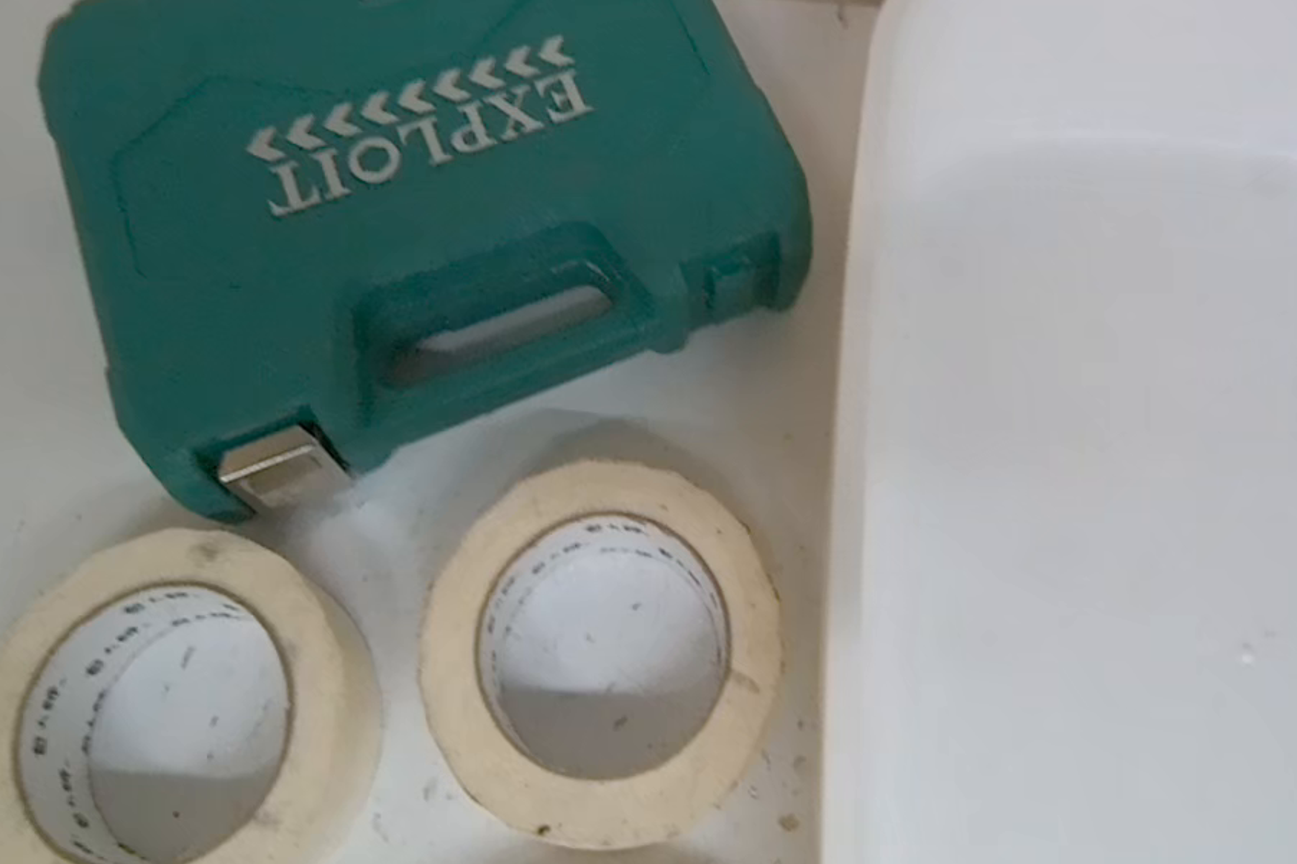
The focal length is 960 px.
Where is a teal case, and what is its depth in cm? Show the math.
Location: (401, 203)
Opposite edges: (90, 286), (735, 46)
Apparent span = √((735 − 90)² + (286 − 46)²) = 688 px
Actual span ≈ 23.7 cm
Distance = focal length × actual span / apparent span = 960 × 23.7 / 688 = 33.1 cm
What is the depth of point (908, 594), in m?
0.349
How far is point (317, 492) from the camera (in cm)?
33.6
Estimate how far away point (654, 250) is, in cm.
33.5
